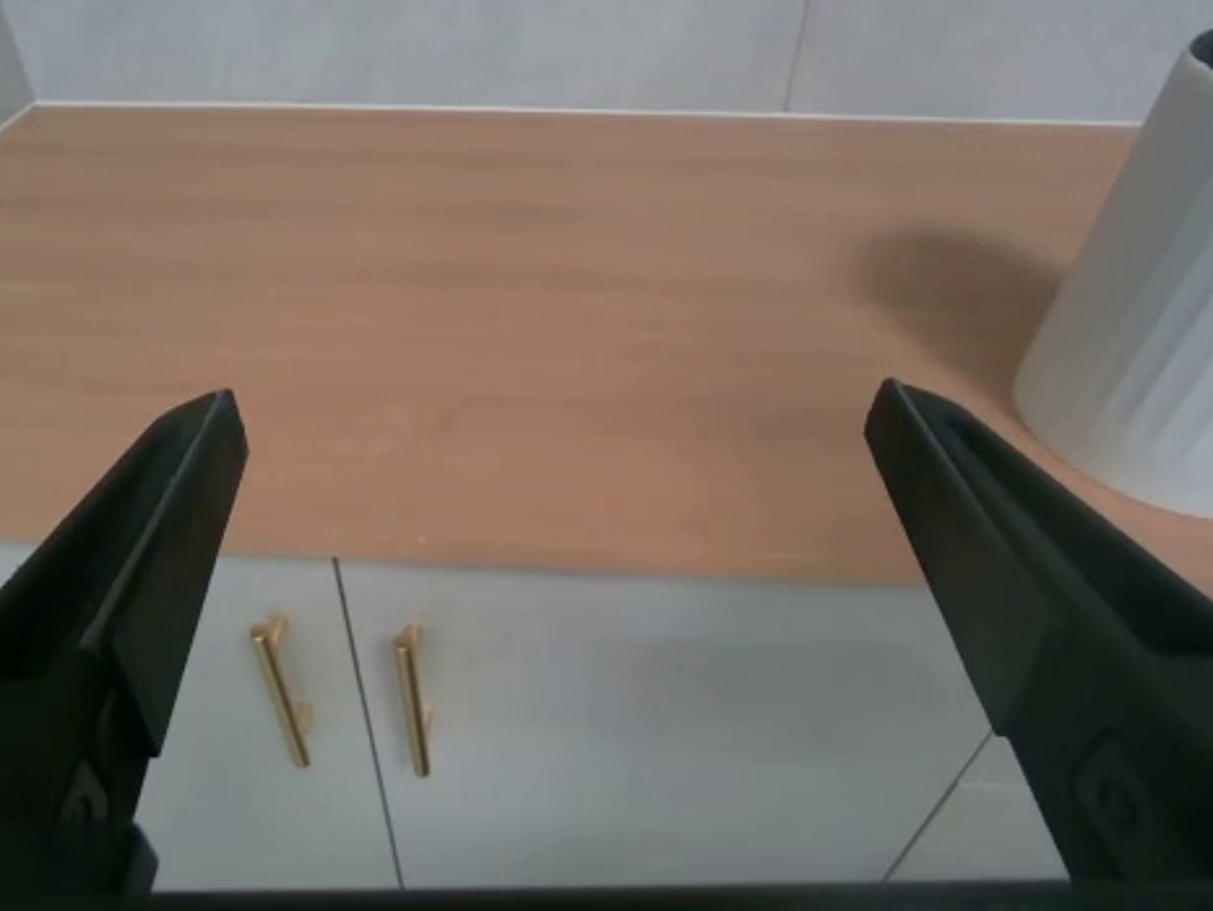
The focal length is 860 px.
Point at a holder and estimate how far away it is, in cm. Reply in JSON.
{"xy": [1203, 290], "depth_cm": 37.9}
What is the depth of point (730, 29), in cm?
80.9
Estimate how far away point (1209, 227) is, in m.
0.37
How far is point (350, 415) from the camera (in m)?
0.49
